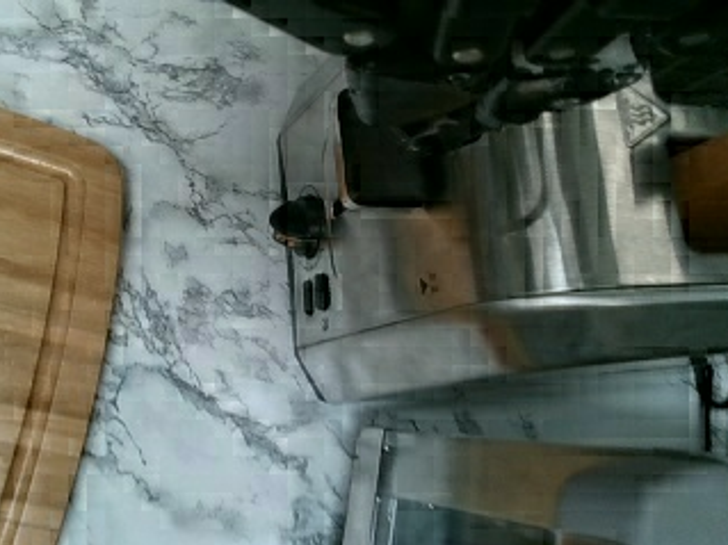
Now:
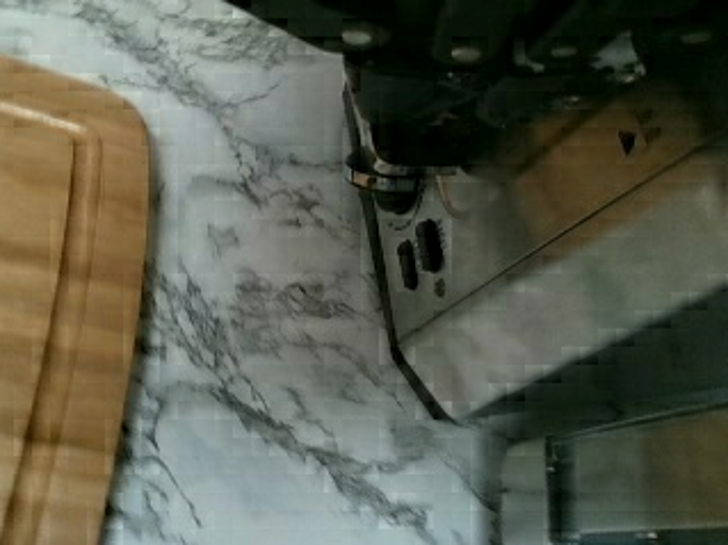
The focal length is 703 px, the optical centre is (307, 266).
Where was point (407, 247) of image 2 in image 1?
[309, 285]
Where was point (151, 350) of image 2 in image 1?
[117, 339]
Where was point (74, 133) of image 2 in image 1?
[65, 176]
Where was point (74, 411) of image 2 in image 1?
[61, 390]
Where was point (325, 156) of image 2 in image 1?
[261, 185]
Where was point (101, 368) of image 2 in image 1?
[82, 359]
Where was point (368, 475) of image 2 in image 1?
[269, 434]
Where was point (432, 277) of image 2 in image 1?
[321, 314]
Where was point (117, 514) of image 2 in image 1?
[87, 455]
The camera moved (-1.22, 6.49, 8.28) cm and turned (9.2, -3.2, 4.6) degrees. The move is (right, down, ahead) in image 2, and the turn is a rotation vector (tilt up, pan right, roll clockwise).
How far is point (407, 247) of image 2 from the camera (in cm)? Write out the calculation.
Same point in image 1: (309, 285)
Lens distortion: small
With the camera's turn undone = (309, 285) rotated by (-9.2, 3.2, -4.6) degrees = (355, 398)
Disparity in y = 398 - 247 = 151 px
Pixels from centre = 398 - 266 = 132 px
Depth = (focal length × move down - pixels from centre × move ahead) / disparity = (703 × 6.49 - 132 × 8.28) / 151 = (4562.47 - 1092.96) / 151 = 3469.51 / 151 = 23.0 cm
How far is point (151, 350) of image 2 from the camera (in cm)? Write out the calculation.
Same point in image 1: (117, 339)
Lens distortion: small
With the camera's turn undone = (117, 339) rotated by (-9.2, 3.2, -4.6) degrees = (164, 468)
Disparity in y = 468 - 350 = 118 px
Pixels from centre = 468 - 266 = 202 px
Depth = (focal length × move down - pixels from centre × move ahead) / disparity = (703 × 6.49 - 202 × 8.28) / 118 = (4562.47 - 1672.56) / 118 = 2889.91 / 118 = 24.5 cm
